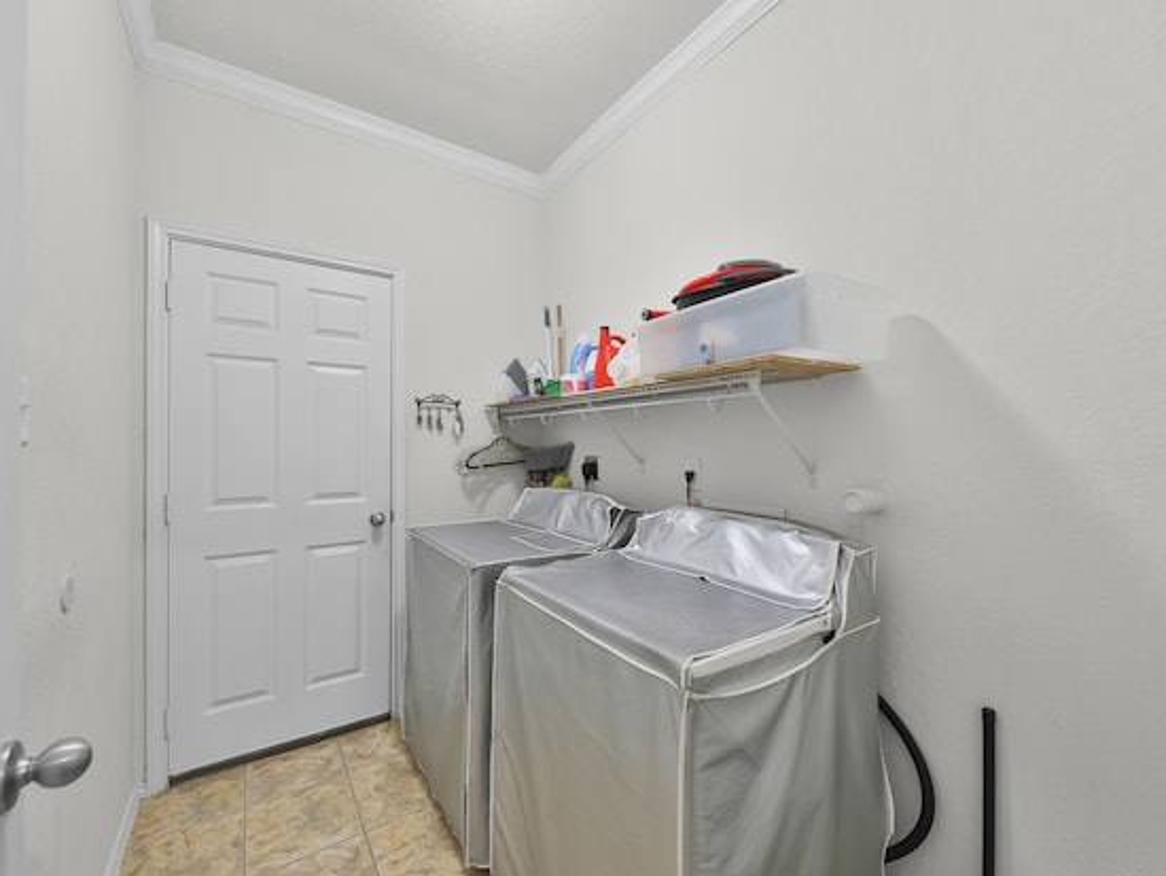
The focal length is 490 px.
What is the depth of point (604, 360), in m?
1.980
